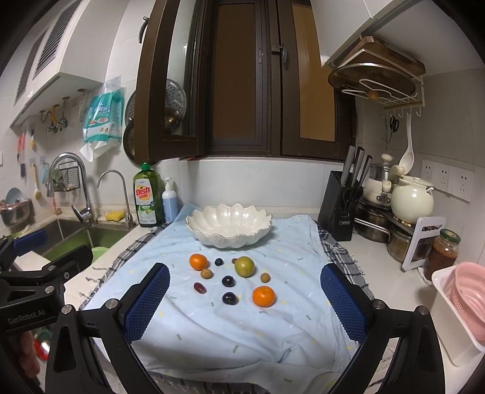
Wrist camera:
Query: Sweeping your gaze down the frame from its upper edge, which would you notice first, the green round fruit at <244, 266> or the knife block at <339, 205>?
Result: the knife block
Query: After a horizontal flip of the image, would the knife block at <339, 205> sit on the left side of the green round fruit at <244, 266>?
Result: yes
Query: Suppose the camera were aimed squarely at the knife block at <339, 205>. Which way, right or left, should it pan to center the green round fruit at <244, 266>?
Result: left
